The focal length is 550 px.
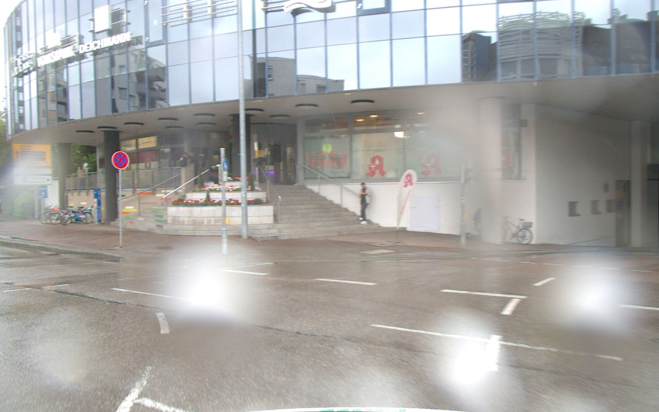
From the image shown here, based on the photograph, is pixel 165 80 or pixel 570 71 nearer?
pixel 570 71

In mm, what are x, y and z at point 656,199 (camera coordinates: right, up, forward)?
(19486, 162, 33593)

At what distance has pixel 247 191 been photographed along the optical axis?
2085 centimetres

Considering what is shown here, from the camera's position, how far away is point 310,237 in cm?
2191

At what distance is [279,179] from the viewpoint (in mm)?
30772

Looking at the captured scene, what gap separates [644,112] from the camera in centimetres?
2653

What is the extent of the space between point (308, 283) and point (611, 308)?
5743 mm

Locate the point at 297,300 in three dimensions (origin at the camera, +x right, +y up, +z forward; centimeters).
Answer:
(-62, -157, 930)

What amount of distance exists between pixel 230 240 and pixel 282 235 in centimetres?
197

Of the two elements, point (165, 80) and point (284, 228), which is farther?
point (284, 228)

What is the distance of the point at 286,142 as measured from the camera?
2886cm

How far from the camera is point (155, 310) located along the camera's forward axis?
8.37 metres

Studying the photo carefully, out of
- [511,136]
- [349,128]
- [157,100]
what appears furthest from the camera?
[349,128]

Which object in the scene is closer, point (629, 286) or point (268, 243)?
point (629, 286)

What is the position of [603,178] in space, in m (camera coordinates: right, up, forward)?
(13.65, 1.17, 28.18)

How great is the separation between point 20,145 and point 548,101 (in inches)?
1370

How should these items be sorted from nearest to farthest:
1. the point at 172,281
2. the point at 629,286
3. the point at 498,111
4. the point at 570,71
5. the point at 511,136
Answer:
the point at 629,286 → the point at 172,281 → the point at 570,71 → the point at 498,111 → the point at 511,136

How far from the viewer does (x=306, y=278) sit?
1223 cm

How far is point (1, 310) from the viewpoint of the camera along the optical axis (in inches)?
1505

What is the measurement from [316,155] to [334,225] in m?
3.87

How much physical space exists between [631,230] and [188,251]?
2458cm

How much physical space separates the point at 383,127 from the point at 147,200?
1297 cm

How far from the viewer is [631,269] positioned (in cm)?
1463
